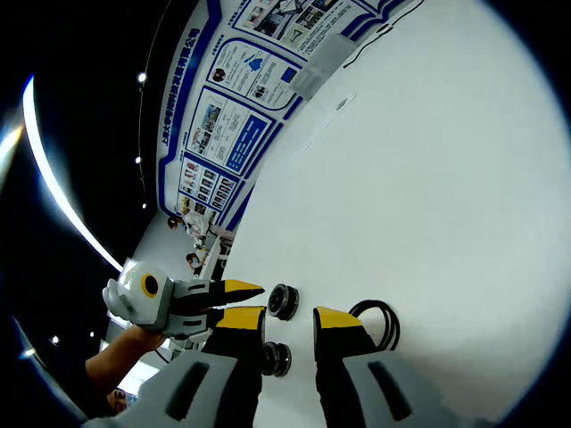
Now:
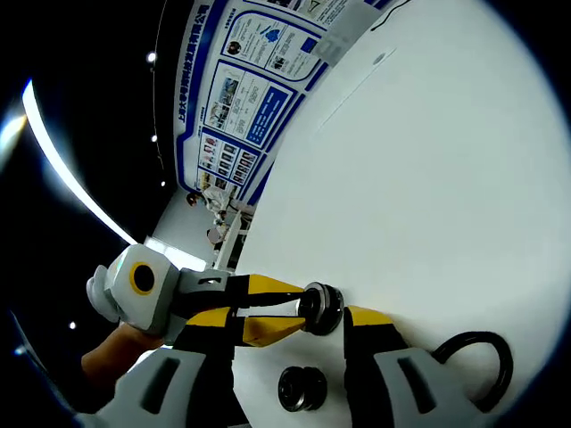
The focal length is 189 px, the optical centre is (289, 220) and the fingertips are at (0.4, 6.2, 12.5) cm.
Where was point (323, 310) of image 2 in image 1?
[284, 302]
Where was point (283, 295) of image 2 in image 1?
[248, 292]
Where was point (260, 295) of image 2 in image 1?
[232, 292]
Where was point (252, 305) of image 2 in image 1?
[228, 302]
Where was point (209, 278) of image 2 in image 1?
[196, 285]
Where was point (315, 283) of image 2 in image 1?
[280, 284]
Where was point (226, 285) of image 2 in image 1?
[209, 288]
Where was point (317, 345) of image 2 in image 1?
[280, 327]
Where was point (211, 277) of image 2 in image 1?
[197, 284]
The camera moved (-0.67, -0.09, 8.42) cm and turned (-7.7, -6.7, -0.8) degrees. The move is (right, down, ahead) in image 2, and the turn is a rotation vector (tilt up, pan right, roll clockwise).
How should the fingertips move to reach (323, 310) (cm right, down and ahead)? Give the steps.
Same point in image 1: (284, 302)
Lens distortion: small
With the camera's turn undone = (284, 302) rotated by (7.7, 6.7, 0.8) degrees = (305, 274)
Shift in y = 274 - 310 = -36 px
Pixels from centre = 274 - 220 = 54 px
Depth = (focal length · move down - pixels from centre · move ahead) / shift = (189 · (-0.09) - 54 · 8.42) / (-36) = (-17.01 - 454.68) / (-36) = -471.69 / (-36) = 13.1 cm
Right of the camera ≈ 2.6 cm
Down from the camera ≈ 6.8 cm
From the fingertips = (right, down, depth) - fingertips = (2.6, 6.8, 13.1) - (0.4, 6.2, 12.5) = (2.2, 0.6, 0.6) cm
If I closed now, would that point be between the fingertips? maybe
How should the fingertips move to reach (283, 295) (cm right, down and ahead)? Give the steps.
Same point in image 1: (248, 292)
Lens distortion: too large to triangulate
Estimated depth ≈ 14.6 cm
Right of the camera ≈ -0.5 cm
Down from the camera ≈ 6.1 cm
From the fingertips = (right, down, depth) - fingertips = (-0.5, 6.1, 14.6) - (0.4, 6.2, 12.5) = (-0.9, -0.1, 2.1) cm
If I closed now, would that point be between the fingertips? no
